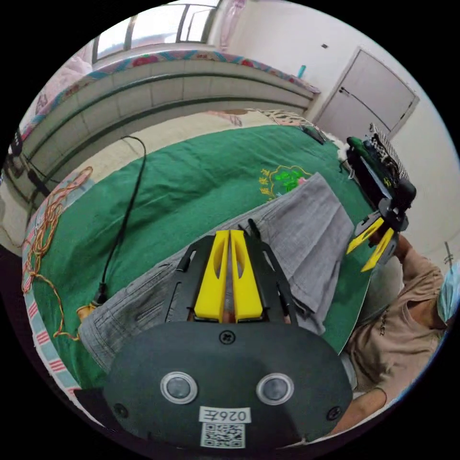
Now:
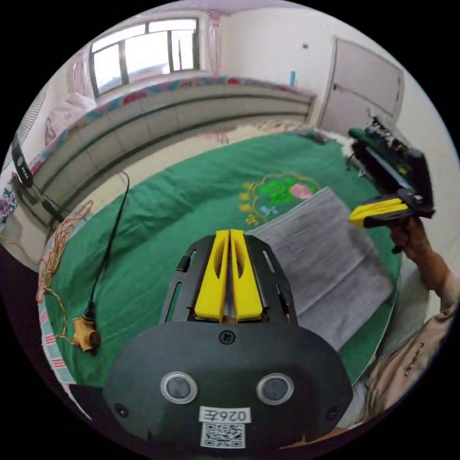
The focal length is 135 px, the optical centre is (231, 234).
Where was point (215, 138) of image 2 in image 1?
[228, 118]
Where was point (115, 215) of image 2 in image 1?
[131, 183]
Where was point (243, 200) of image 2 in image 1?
[263, 184]
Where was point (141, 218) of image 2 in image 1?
[165, 188]
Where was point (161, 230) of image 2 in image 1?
[188, 203]
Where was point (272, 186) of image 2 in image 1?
[284, 175]
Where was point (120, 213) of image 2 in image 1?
[139, 182]
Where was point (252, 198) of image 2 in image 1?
[269, 184]
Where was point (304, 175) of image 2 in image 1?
[308, 170]
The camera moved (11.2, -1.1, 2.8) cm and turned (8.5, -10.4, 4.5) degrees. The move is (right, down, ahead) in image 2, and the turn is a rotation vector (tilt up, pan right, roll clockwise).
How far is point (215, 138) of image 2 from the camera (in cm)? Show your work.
In image 1: (228, 118)
Lens distortion: too large to triangulate
Depth: about 51.8 cm
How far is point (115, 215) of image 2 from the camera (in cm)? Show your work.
In image 1: (131, 183)
Lens distortion: too large to triangulate
Depth: about 26.9 cm
